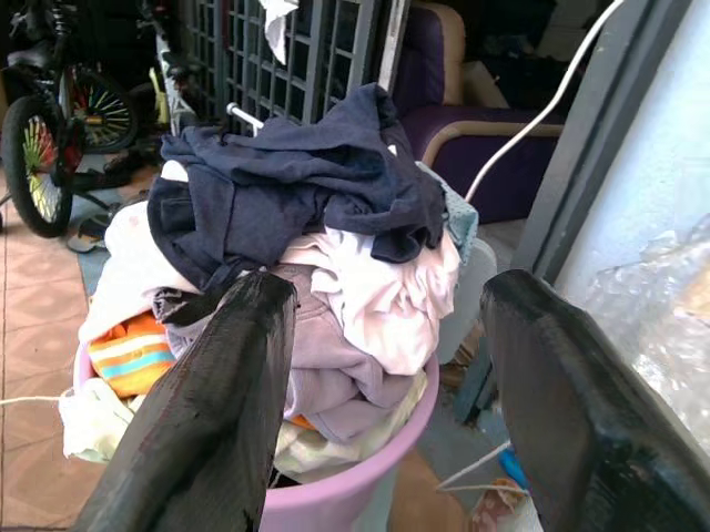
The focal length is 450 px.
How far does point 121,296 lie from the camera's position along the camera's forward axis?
34.9 centimetres

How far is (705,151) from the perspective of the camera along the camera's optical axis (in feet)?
2.217

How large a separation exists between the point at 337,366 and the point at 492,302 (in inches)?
9.23

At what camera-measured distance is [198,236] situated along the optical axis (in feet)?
1.050

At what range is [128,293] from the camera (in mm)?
347

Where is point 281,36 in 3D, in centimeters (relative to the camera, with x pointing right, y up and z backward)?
(-24.1, 75.1, -149.2)

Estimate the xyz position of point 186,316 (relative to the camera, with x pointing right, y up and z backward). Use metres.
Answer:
(-0.115, -0.038, -0.311)

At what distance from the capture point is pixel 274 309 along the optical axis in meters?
0.082

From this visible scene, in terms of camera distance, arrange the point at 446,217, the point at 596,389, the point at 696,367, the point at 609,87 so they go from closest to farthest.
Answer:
the point at 596,389 < the point at 696,367 < the point at 446,217 < the point at 609,87

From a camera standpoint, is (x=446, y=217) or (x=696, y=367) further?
(x=446, y=217)

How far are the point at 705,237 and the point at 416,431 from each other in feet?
0.749

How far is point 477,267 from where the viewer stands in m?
0.540

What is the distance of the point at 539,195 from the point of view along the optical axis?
851 millimetres

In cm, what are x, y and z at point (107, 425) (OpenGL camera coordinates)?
(-16.2, -10.7, -29.5)

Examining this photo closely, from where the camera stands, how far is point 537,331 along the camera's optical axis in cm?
7.5

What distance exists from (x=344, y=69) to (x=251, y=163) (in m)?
1.146

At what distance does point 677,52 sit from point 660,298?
2.059ft

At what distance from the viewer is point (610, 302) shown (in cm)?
29.2

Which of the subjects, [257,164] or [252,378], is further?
[257,164]

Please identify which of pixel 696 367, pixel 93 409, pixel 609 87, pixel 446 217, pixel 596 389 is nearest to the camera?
pixel 596 389

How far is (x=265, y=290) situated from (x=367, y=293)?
0.244m

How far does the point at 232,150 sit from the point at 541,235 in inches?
26.82

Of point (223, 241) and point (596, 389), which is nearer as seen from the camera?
point (596, 389)
